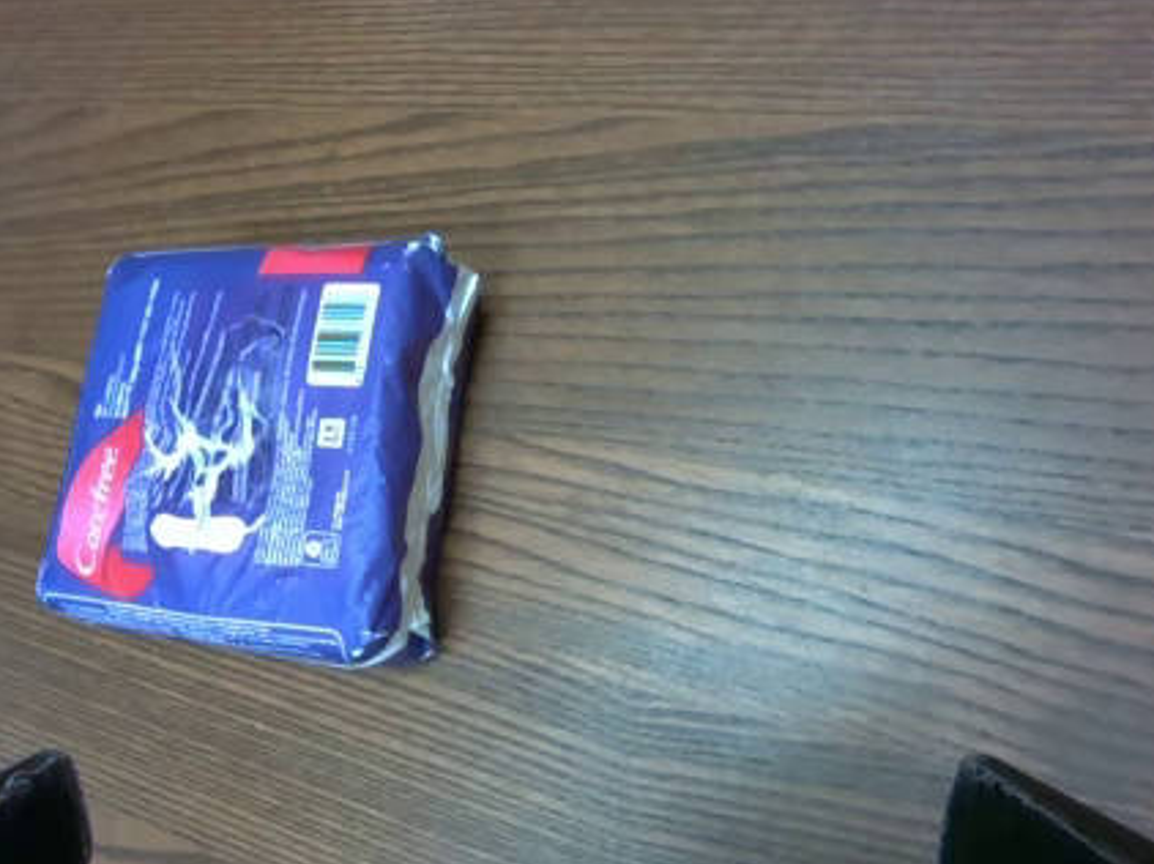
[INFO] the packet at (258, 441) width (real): 12.6cm
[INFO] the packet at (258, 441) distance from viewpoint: 26.4cm
